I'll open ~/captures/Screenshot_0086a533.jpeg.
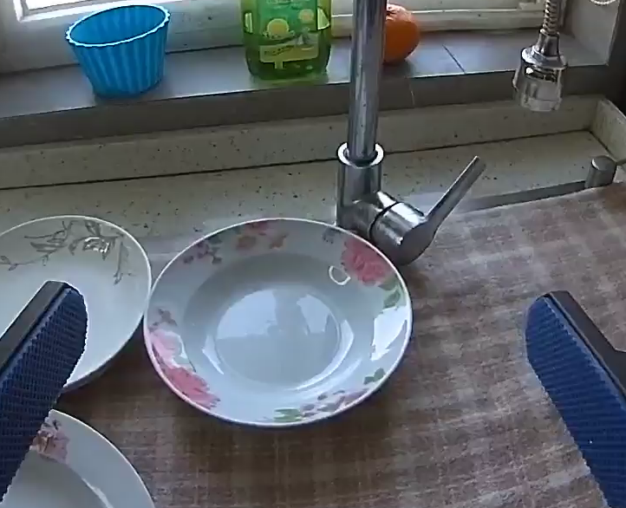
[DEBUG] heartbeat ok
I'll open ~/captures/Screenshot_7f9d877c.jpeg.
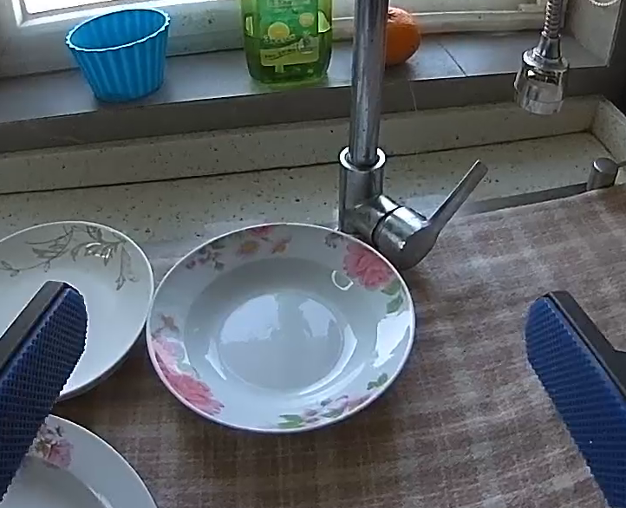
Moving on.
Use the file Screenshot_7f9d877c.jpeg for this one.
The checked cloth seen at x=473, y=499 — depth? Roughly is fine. Roughly 30 centimeters
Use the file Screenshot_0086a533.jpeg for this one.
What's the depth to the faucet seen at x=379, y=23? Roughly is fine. Roughly 32 centimeters
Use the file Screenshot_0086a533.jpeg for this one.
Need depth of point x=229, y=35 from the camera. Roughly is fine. Roughly 58 centimeters
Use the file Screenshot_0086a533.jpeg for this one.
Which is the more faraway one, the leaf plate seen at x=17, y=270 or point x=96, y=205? Point x=96, y=205
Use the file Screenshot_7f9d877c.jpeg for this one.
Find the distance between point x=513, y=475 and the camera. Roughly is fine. Roughly 31 centimeters
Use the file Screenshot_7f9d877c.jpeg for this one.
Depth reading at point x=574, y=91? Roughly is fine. Roughly 57 centimeters
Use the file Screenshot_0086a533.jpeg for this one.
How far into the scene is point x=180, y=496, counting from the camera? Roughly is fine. Roughly 30 centimeters
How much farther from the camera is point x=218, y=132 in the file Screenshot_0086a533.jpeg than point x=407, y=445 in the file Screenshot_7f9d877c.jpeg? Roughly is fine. 21 centimeters
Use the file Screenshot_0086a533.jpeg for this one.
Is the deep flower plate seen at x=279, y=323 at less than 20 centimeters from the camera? No
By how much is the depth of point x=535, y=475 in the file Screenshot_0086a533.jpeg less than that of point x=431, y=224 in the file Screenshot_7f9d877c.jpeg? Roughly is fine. 10 centimeters
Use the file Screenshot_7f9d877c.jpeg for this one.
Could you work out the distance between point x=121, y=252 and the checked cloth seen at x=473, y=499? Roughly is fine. Roughly 32 centimeters
